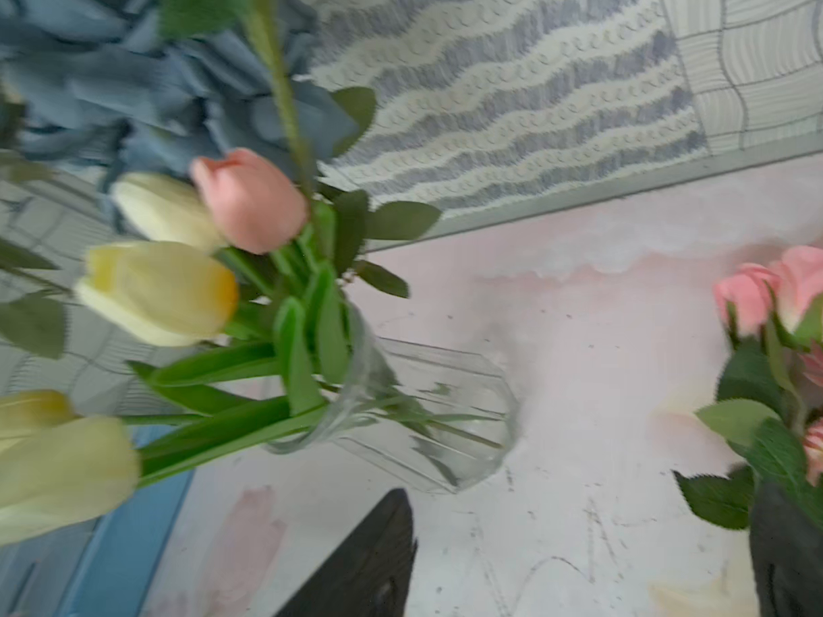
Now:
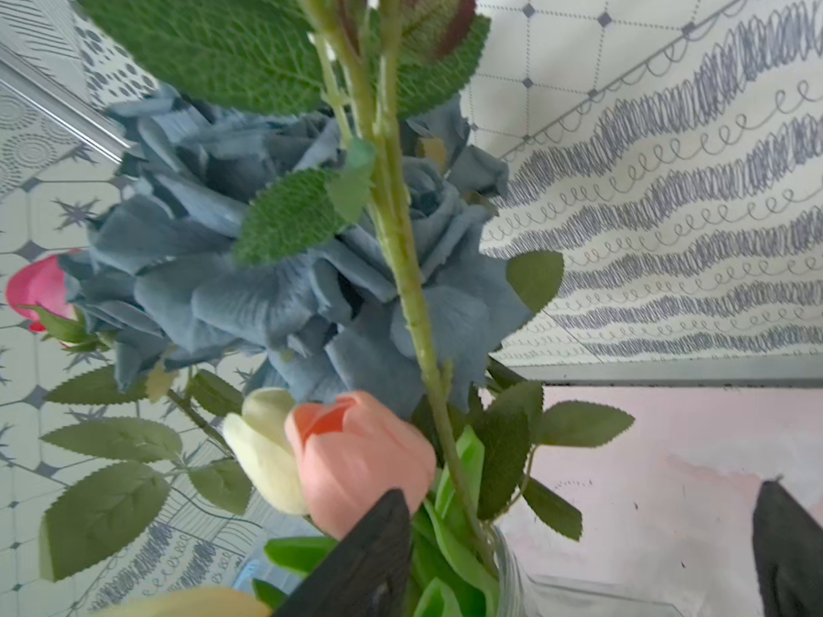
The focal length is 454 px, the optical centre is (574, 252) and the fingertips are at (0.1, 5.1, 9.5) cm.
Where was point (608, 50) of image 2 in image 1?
out of view
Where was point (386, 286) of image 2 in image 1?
[248, 83]
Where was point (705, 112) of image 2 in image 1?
out of view
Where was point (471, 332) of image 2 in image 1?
[314, 128]
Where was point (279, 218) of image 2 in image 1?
[184, 6]
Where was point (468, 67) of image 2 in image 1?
out of view
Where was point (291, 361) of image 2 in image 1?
[169, 140]
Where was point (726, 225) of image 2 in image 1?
[502, 84]
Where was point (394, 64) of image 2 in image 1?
out of view
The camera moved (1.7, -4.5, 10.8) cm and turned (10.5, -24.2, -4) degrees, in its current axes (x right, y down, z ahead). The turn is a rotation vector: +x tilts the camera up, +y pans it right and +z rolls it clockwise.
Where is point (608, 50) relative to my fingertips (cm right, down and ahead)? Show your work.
In image 1: out of view, so can't triangulate
Depth ~ 24.8 cm
Right of the camera ~ 1.9 cm
Down from the camera ~ -10.3 cm
From the fingertips = (right, down, depth) - fingertips = (1.9, -10.3, 24.8) - (0.1, 5.1, 9.5) = (1.8, -15.4, 15.3) cm
Would closing now pinch that exact spot? no
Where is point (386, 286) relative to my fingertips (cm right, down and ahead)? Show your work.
In image 1: (248, 83)
Lens distortion: small
Without the rotation = (248, 83) rotated by (-10.5, 24.2, 4) degrees = (497, 181)
Disparity in x = 497 - 386 = 111 px
Pixels from centre = 497 - 574 = -77 px
Depth = (focal length * move right - pixels from centre * move ahead) / disparity = (454 * 1.7 - (-77) * 10.8) / 111 = (771.8 - (-831.6)) / 111 = 1603.4 / 111 = 14.4 cm
Right of the camera = (x - centre x) * depth / focal length = (386 - 574) * 14.4 / 454 = -6.0 cm
Down from the camera = (y - centre y) * depth / focal length = (286 - 252) * 14.4 / 454 = 1.1 cm
From the fingertips = (right, down, depth) - fingertips = (-6.0, 1.1, 14.4) - (0.1, 5.1, 9.5) = (-6.1, -4.0, 4.9) cm
Would closing now pinch that exact spot? no
